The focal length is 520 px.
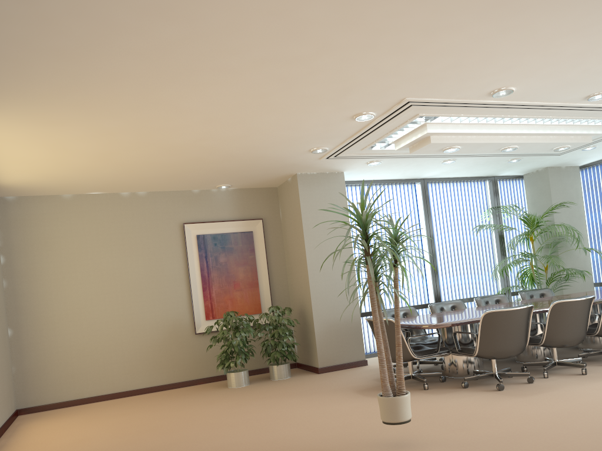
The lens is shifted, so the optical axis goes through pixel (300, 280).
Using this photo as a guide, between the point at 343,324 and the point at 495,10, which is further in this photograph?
the point at 343,324

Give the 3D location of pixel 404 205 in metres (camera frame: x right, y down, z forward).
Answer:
(1.86, -1.35, 9.36)

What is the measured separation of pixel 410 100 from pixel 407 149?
1.63 m

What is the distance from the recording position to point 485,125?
251 inches

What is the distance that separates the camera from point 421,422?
4.56 m

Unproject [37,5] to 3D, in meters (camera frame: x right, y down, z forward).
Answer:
(-1.48, -1.55, 2.92)

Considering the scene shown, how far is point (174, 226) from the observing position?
8.04 m

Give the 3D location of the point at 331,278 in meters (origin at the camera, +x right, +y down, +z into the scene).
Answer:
(0.47, -0.04, 7.93)

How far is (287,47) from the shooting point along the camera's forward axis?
376cm

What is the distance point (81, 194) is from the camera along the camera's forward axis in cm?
759

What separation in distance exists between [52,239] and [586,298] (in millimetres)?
6936

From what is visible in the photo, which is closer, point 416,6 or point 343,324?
point 416,6

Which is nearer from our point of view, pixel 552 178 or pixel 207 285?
pixel 207 285

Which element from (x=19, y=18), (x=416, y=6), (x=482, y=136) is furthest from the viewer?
(x=482, y=136)

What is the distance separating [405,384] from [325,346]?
72.1 inches

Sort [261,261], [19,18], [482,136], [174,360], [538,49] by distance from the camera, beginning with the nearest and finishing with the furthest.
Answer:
[19,18]
[538,49]
[482,136]
[174,360]
[261,261]

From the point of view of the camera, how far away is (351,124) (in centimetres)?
573

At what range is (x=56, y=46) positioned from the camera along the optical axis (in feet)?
11.1

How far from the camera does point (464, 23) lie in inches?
146

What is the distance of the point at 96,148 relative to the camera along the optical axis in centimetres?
558

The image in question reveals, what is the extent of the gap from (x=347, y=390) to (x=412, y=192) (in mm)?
4601

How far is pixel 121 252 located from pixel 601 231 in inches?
341

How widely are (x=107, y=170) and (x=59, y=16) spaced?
3.56 meters
